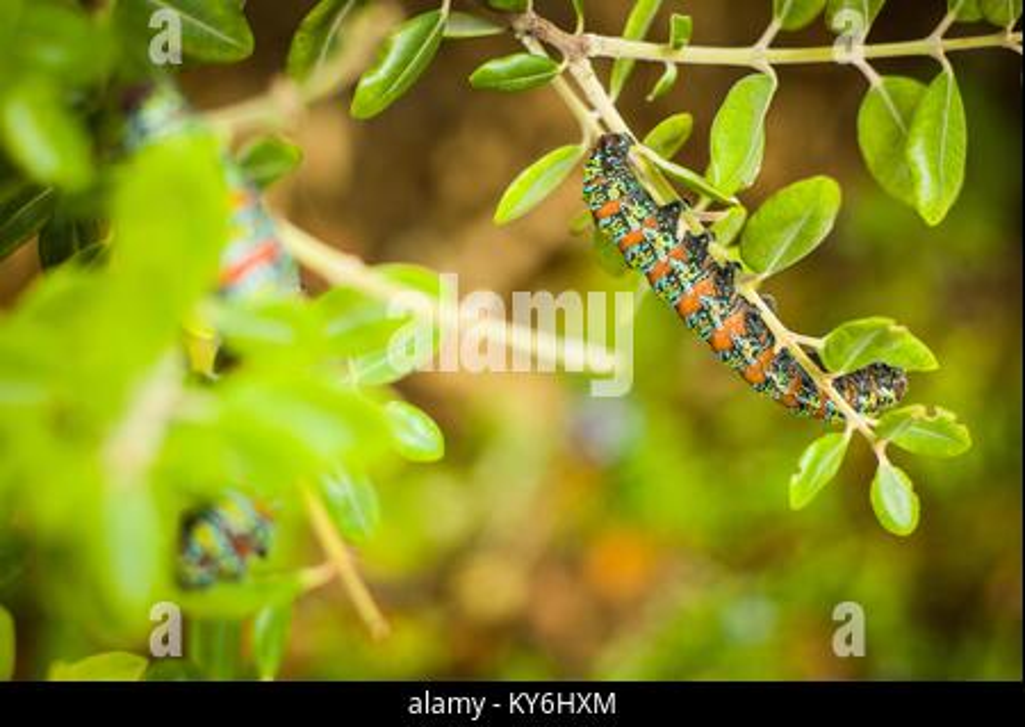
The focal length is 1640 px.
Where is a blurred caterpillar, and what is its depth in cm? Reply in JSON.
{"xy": [238, 276], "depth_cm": 26.5}
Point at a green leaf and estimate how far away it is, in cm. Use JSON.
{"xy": [171, 222], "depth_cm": 20.2}
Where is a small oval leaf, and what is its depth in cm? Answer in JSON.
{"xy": [937, 149], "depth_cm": 29.1}
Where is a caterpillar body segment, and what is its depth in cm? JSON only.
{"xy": [714, 292], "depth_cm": 31.8}
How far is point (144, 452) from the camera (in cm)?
20.4
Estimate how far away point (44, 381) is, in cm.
20.6
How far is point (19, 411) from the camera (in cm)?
20.5
